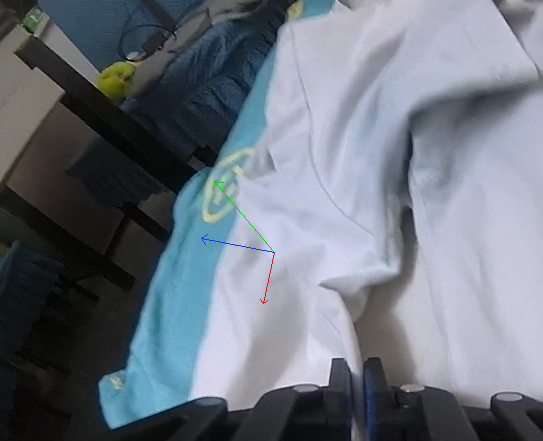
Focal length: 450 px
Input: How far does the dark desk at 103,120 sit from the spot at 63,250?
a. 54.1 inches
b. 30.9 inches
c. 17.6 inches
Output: b.
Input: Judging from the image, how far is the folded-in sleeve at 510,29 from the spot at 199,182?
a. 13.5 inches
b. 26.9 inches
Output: a.
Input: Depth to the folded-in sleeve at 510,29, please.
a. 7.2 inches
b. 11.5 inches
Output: a.
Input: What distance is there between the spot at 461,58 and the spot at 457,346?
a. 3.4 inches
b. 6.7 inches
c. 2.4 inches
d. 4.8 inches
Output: d.
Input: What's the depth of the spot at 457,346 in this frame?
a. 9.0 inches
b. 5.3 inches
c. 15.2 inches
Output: b.
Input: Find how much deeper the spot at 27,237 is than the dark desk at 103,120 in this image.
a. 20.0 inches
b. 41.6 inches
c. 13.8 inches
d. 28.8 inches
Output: d.
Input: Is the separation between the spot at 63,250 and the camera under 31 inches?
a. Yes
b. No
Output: b.
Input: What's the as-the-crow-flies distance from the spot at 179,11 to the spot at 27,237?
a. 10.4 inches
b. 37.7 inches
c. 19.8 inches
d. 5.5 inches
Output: b.
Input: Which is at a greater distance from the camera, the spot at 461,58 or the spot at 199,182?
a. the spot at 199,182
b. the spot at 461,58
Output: a.
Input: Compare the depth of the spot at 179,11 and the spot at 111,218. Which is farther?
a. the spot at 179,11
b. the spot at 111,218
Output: b.
